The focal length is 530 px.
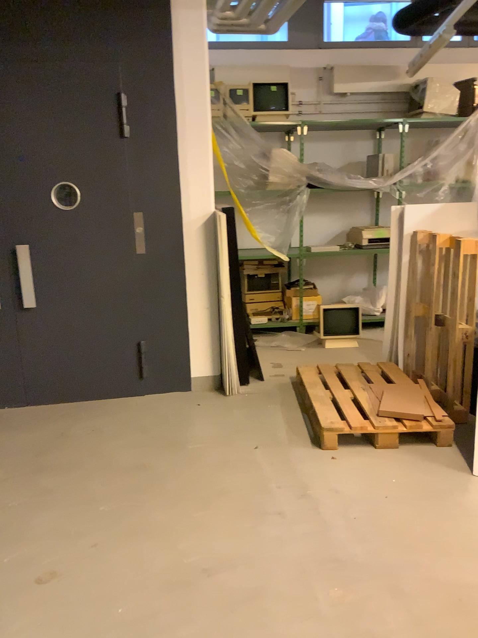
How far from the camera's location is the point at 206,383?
4.29 metres

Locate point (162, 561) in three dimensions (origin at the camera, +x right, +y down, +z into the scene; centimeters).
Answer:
(-33, 107, 228)

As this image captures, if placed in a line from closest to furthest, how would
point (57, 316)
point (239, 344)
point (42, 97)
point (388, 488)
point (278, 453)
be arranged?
point (388, 488), point (278, 453), point (42, 97), point (57, 316), point (239, 344)

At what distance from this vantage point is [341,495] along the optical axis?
2.70m

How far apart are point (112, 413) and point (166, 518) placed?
4.68 feet

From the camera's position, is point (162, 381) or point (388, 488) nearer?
point (388, 488)

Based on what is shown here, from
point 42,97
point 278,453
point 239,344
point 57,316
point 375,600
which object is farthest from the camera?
point 239,344

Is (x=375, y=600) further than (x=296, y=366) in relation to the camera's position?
No

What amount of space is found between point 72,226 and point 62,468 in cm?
170

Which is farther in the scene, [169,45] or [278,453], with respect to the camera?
[169,45]

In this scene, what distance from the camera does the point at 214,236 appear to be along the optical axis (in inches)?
157

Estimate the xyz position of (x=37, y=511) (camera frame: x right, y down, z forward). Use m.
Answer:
(-1.01, 1.00, 2.66)

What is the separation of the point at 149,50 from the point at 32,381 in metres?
2.54

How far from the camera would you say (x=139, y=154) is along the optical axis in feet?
12.4

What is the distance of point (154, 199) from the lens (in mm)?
3873

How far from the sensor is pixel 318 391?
12.2ft

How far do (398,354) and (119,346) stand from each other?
7.38ft

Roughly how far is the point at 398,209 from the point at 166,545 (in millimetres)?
3039

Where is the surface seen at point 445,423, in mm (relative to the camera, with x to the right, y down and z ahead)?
(1268, 681, 3236)

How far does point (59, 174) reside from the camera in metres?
3.73

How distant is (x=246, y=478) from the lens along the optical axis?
291cm

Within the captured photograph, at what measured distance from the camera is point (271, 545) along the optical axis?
7.69 feet

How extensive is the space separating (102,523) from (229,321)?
6.32ft
